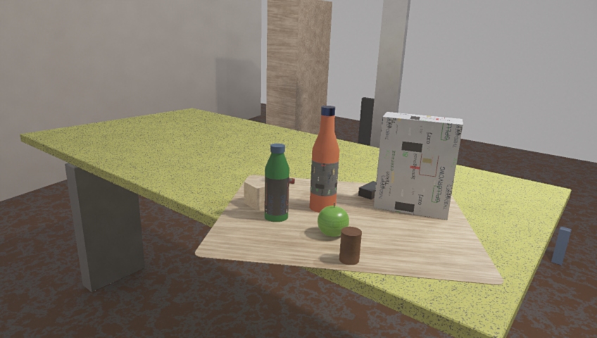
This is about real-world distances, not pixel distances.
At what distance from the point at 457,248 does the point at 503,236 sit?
0.13 meters

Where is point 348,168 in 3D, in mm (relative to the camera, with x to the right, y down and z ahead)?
(146, -1, 1235)

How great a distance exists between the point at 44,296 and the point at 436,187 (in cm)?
190.6

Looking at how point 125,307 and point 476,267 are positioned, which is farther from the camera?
point 125,307

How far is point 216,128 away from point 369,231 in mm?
978

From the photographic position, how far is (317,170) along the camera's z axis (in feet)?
2.96

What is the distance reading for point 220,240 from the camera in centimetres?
79.3

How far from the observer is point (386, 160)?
0.92 metres

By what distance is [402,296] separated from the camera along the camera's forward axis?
64.6 centimetres

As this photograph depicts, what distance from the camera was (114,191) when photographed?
1.98 m

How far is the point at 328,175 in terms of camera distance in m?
0.90

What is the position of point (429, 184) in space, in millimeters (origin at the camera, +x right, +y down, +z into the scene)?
(282, 33, 905)

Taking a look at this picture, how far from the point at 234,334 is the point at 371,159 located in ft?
3.22

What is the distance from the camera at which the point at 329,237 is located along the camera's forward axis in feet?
2.69

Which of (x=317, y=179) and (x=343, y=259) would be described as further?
(x=317, y=179)

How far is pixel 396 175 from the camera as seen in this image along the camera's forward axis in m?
0.92
